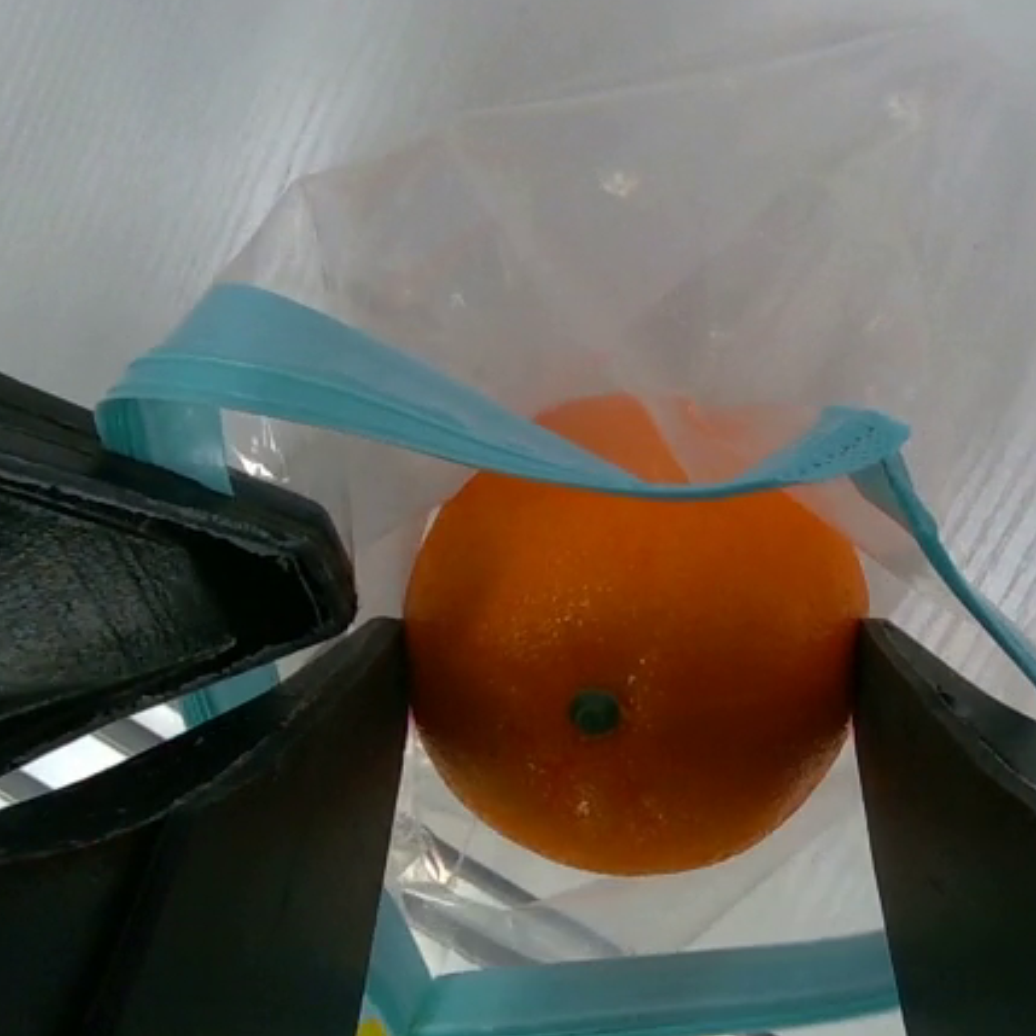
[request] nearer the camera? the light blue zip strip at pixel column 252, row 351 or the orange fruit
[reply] the light blue zip strip
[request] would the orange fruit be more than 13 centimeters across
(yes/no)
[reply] no
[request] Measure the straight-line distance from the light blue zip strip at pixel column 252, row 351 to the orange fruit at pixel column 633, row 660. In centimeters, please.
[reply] approximately 5.9 centimeters
